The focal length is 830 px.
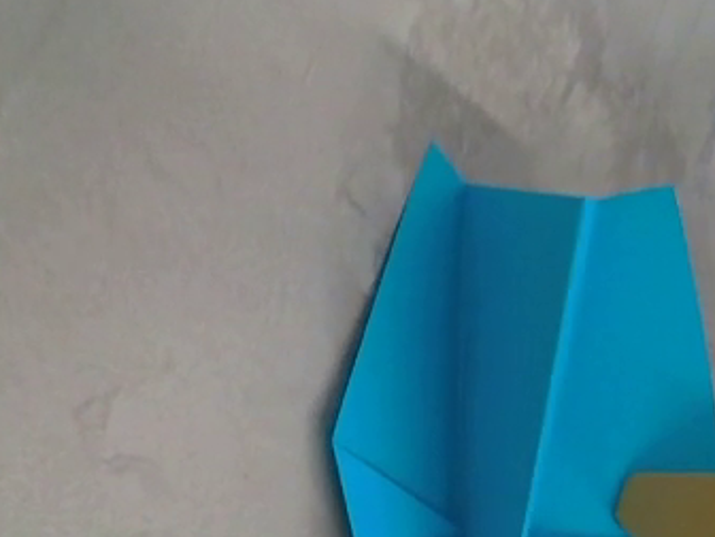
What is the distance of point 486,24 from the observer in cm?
27.5

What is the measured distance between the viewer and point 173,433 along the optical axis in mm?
177

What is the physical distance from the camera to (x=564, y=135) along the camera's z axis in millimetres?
315

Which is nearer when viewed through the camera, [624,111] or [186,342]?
[186,342]

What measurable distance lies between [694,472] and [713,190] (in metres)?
0.242

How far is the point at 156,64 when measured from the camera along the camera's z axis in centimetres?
17.6

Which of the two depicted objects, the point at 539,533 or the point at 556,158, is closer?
the point at 539,533

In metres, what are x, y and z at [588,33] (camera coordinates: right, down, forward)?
(0.086, -0.087, 0.329)

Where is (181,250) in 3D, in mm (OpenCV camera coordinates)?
(-39, -4, 180)

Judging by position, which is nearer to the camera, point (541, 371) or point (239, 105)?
point (239, 105)

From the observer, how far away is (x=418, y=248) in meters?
0.241

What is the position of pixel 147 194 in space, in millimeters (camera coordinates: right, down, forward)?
(-44, -15, 173)

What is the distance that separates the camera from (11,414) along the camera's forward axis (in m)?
0.148

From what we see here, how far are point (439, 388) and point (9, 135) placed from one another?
139mm

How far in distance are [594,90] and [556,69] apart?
32mm

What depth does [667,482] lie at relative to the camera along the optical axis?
233 millimetres

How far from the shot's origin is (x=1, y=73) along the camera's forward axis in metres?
0.148

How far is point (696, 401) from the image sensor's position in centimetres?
24.3

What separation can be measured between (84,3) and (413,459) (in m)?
0.143

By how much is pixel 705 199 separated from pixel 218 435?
32.4 cm

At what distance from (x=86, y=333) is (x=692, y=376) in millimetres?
171

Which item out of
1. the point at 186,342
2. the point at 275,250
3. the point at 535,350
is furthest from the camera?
the point at 535,350

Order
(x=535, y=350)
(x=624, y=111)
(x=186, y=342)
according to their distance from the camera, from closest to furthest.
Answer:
(x=186, y=342) → (x=535, y=350) → (x=624, y=111)
